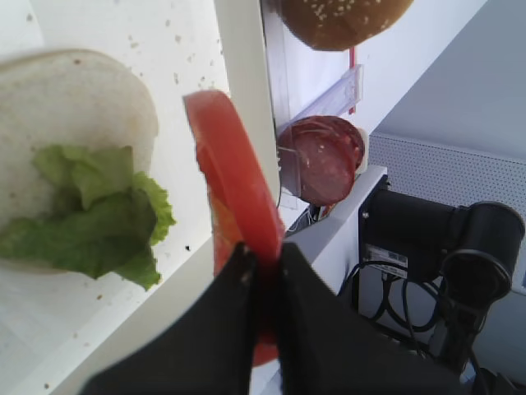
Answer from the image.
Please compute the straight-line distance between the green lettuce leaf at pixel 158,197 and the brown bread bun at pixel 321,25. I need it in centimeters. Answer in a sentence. The distance of the green lettuce leaf at pixel 158,197 from the brown bread bun at pixel 321,25 is about 12.8 cm.
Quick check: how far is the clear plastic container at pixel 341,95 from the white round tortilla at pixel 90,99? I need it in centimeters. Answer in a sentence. The Euclidean distance from the clear plastic container at pixel 341,95 to the white round tortilla at pixel 90,99 measures 26.3 cm.
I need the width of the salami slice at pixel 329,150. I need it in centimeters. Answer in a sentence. A gripper closing on the salami slice at pixel 329,150 needs an opening of about 5.0 cm.
